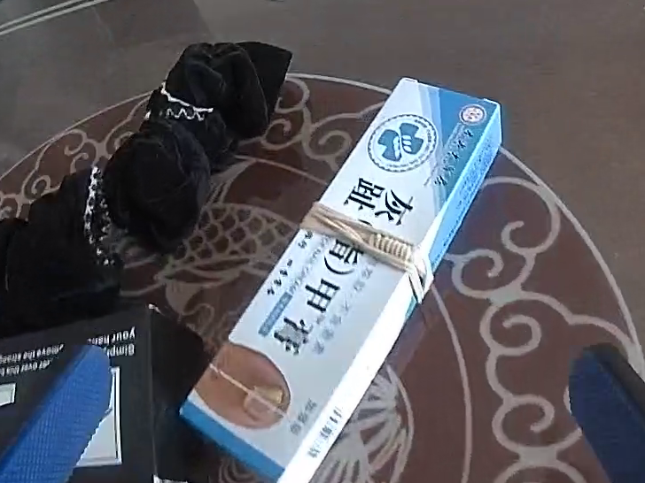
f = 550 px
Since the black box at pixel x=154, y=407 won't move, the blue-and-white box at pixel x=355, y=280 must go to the left in the image to meet it.
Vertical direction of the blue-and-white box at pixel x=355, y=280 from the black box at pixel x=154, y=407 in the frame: up
